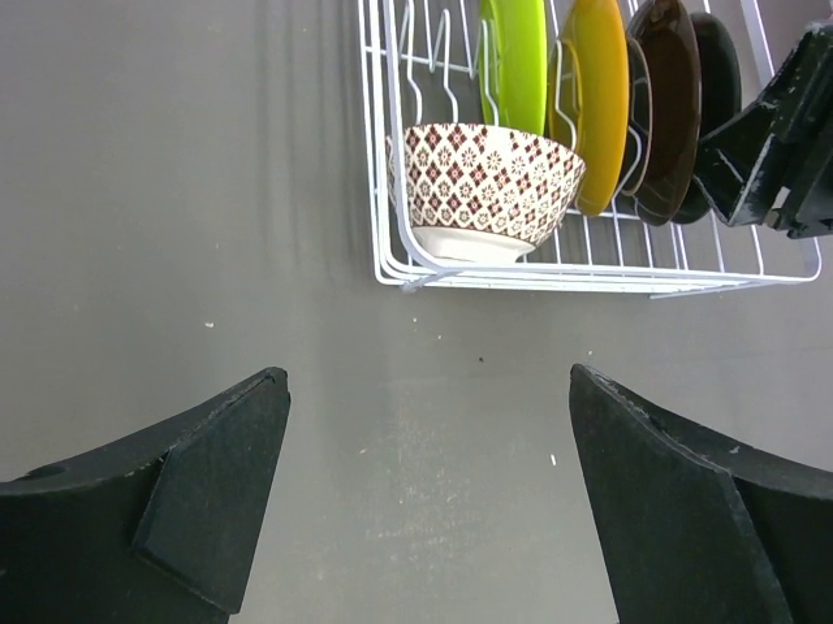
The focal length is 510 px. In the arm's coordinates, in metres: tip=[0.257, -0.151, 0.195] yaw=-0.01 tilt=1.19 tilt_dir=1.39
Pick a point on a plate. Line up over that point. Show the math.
Plate: at (594, 31)
Spot straight below the gripper: (311, 420)
Gap right in the image ≈ 0.121 m
Gap up in the image ≈ 0.212 m
Image right, in the arm's axes = (cos(yaw), sin(yaw)) = (cos(-0.01), sin(-0.01)) = (1.000, -0.010)
Image up, in the arm's axes = (-sin(yaw), cos(yaw)) = (0.010, 1.000)
Move = gap right × image right + gap up × image up = 0.121 × (1.000, -0.010) + 0.212 × (0.010, 1.000) = (0.123, 0.211) m
Target = tip + move = (0.257, -0.151) + (0.123, 0.211) = (0.380, 0.060) m
Distance to move = √(0.123² + 0.211²) = 0.244 m
Lined up already (within 0.02 m)? 0.244 ≥ 0.02, so no
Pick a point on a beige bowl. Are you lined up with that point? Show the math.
Beige bowl: at (492, 189)
Spot straight below the gripper: (311, 420)
Gap right in the image ≈ 0.059 m
Gap up in the image ≈ 0.106 m
Image right, in the arm's axes = (cos(yaw), sin(yaw)) = (cos(-0.01), sin(-0.01)) = (1.000, -0.010)
Image up, in the arm's axes = (-sin(yaw), cos(yaw)) = (0.010, 1.000)
Move = gap right × image right + gap up × image up = 0.059 × (1.000, -0.010) + 0.106 × (0.010, 1.000) = (0.060, 0.105) m
Target = tip + move = (0.257, -0.151) + (0.060, 0.105) = (0.317, -0.046) m
Distance to move = √(0.060² + 0.105²) = 0.121 m
Lined up (within 0.02 m)? 0.121 ≥ 0.02, so no
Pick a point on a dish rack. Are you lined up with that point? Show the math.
Dish rack: at (421, 46)
Spot straight below the gripper: (311, 420)
Gap right in the image ≈ 0.064 m
Gap up in the image ≈ 0.292 m
Image right, in the arm's axes = (cos(yaw), sin(yaw)) = (cos(-0.01), sin(-0.01)) = (1.000, -0.010)
Image up, in the arm's axes = (-sin(yaw), cos(yaw)) = (0.010, 1.000)
Move = gap right × image right + gap up × image up = 0.064 × (1.000, -0.010) + 0.292 × (0.010, 1.000) = (0.067, 0.291) m
Target = tip + move = (0.257, -0.151) + (0.067, 0.291) = (0.324, 0.140) m
Distance to move = √(0.067² + 0.291²) = 0.299 m
Lined up (within 0.02 m)? 0.299 ≥ 0.02, so no
